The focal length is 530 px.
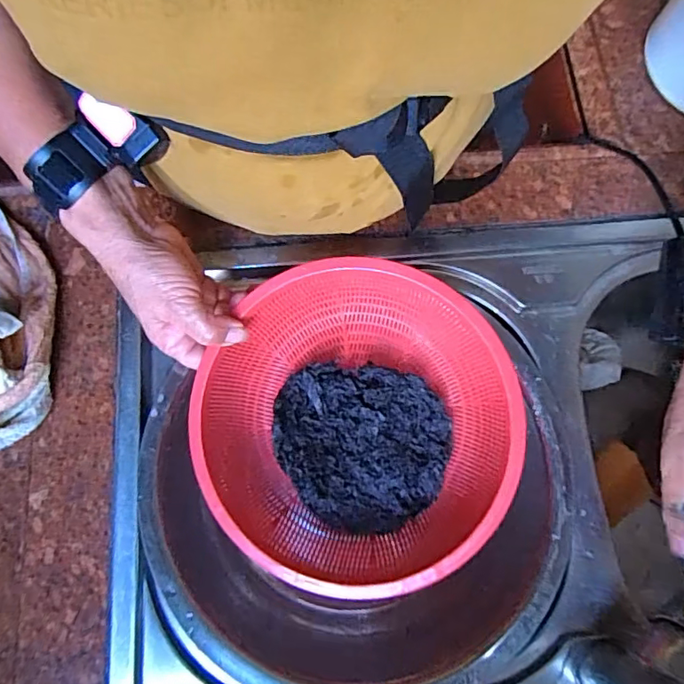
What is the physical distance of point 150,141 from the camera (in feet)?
1.09

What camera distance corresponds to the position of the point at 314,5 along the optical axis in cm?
19.7

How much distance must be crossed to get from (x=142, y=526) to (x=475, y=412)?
0.27 meters

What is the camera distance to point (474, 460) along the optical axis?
1.316ft

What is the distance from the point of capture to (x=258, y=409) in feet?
1.44

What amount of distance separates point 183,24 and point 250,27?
0.03 metres

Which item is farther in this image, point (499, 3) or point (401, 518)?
point (401, 518)

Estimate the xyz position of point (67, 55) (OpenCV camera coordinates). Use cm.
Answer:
(-12.5, -12.9, 22.8)

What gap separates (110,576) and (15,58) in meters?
0.36

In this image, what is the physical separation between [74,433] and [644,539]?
60.7 centimetres

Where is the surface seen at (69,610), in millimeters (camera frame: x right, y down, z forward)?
(-203, 199, 383)

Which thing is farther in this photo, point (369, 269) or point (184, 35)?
point (369, 269)

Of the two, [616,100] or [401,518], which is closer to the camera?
[401,518]

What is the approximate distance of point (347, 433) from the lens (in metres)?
0.42

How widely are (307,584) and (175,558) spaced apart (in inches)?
4.29

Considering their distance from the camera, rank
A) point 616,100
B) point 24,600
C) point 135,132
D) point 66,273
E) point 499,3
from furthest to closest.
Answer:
point 616,100
point 66,273
point 24,600
point 135,132
point 499,3

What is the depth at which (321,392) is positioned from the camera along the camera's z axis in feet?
1.37

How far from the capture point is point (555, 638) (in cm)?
40.8

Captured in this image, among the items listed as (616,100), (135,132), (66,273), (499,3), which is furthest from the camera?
(616,100)

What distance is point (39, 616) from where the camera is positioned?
15.03 inches

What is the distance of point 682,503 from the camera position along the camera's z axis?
1.089ft

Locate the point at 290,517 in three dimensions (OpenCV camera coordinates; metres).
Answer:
(-0.043, 0.139, 0.420)

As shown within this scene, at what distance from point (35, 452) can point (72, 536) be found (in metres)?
0.07
